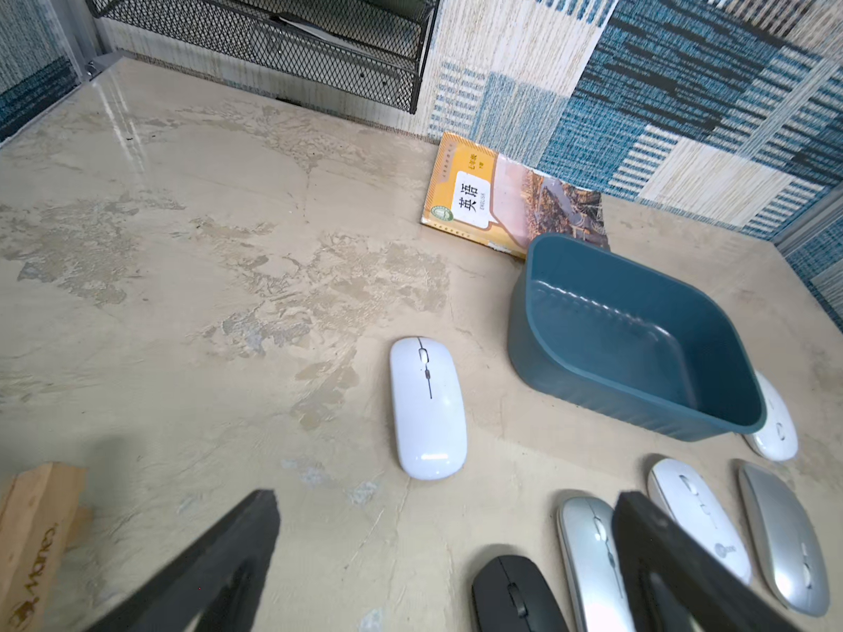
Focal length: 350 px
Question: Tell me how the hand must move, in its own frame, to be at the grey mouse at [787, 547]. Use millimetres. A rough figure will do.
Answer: 296 mm to the right, 228 mm down and 124 mm forward, gripper frame.

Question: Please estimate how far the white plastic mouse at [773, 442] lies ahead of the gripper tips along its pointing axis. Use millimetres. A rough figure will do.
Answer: Something like 209 mm.

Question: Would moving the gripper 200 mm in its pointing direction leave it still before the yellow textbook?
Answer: yep

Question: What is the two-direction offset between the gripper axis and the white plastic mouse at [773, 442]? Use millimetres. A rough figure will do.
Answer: The in-plane displacement from the gripper axis to the white plastic mouse at [773, 442] amounts to 342 mm to the right and 200 mm down.

